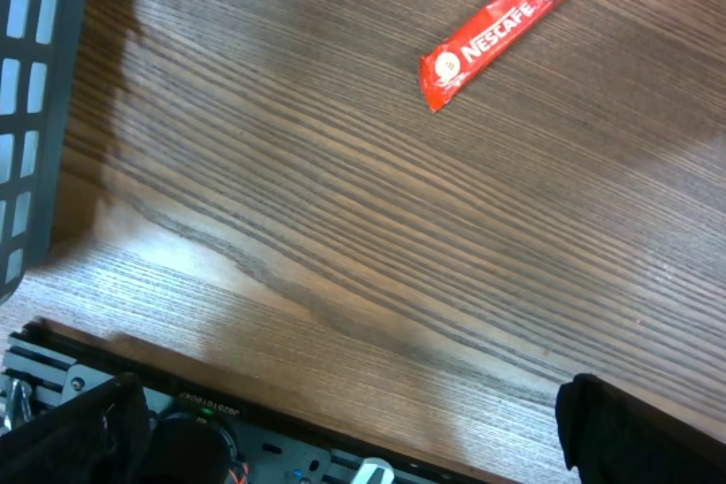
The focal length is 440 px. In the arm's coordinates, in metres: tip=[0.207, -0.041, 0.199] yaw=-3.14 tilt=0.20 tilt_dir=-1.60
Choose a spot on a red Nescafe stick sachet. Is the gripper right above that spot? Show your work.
Red Nescafe stick sachet: at (467, 49)
Spot straight below the gripper: (356, 212)
Error right in the image ~ 0.067 m
Error up in the image ~ 0.106 m
Image right, in the arm's axes = (cos(yaw), sin(yaw)) = (cos(-3.14), sin(-3.14)) = (-1.000, -0.002)
Image up, in the arm's axes = (-sin(yaw), cos(yaw)) = (0.002, -1.000)
Move = error right * image right + error up * image up = 0.067 * (-1.000, -0.002) + 0.106 * (0.002, -1.000) = (-0.067, -0.106) m
Target = tip + move = (0.207, -0.041) + (-0.067, -0.106) = (0.140, -0.147) m
Distance to move = sqrt((-0.067)**2 + (-0.106)**2) = 0.125 m
Lined up (within 0.02 m)? 0.125 >= 0.02, so no
